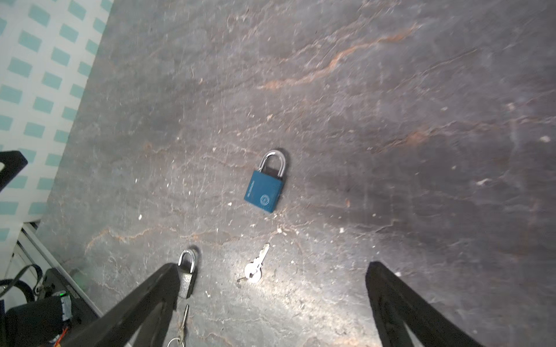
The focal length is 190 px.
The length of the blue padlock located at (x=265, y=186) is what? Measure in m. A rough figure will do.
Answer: Roughly 0.06 m
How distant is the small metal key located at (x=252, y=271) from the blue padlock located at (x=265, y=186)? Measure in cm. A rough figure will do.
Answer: Roughly 9 cm
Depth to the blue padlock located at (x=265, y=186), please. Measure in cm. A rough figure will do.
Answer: Roughly 21 cm
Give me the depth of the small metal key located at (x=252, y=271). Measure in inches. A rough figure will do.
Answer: Roughly 9 in
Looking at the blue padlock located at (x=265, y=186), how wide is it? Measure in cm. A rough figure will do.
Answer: Roughly 4 cm
